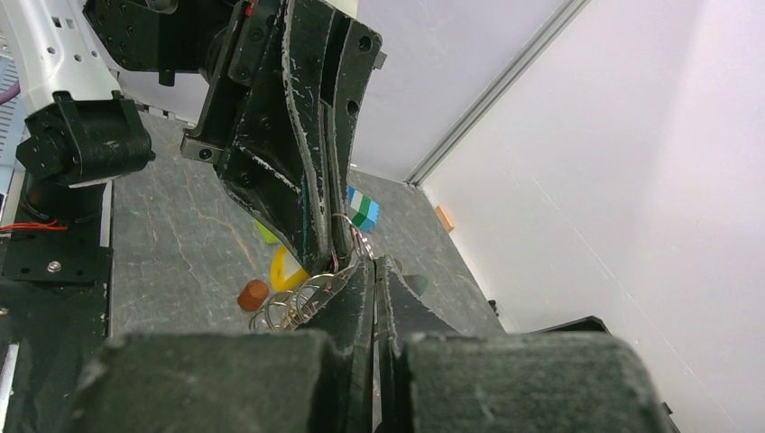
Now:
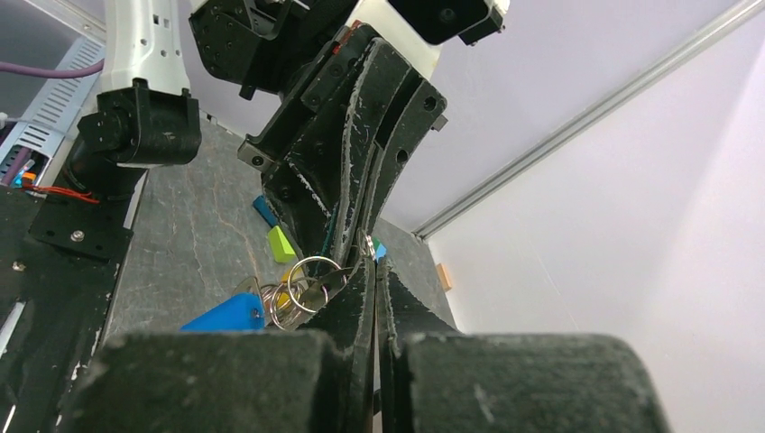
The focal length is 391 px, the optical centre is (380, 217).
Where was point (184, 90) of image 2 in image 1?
[114, 93]
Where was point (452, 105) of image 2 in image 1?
[411, 41]
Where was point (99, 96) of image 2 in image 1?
[27, 120]
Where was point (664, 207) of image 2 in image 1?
[652, 97]
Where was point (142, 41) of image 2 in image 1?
[49, 49]
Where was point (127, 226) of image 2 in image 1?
[105, 245]
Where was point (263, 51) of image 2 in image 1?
[168, 28]
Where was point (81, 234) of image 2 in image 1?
[58, 264]
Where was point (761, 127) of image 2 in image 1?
out of view
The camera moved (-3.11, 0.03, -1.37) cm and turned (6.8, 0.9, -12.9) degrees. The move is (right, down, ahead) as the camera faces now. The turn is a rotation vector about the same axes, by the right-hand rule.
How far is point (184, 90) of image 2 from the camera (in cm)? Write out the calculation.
In image 1: (114, 93)
Lens distortion: small
With the camera's turn undone = (114, 93) rotated by (-6.8, -0.9, 12.9) degrees = (144, 87)
Shift in x = 144 - 184 = -40 px
Pixels from centre = 144 - 380 = -236 px
Depth = (focal length × move right - pixels from centre × move ahead) / shift = (391 × (-3.11) - (-236) × (-1.37)) / (-40) = (-1216.01 - 323.32) / (-40) = -1539.33 / (-40) = 38.5 cm
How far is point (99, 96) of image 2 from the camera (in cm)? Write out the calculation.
In image 1: (27, 120)
Lens distortion: small
With the camera's turn undone = (27, 120) rotated by (-6.8, -0.9, 12.9) degrees = (53, 92)
Shift in x = 53 - 99 = -46 px
Pixels from centre = 53 - 380 = -327 px
Depth = (focal length × move right - pixels from centre × move ahead) / shift = (391 × (-3.11) - (-327) × (-1.37)) / (-46) = (-1216.01 - 447.99) / (-46) = -1664 / (-46) = 36.2 cm
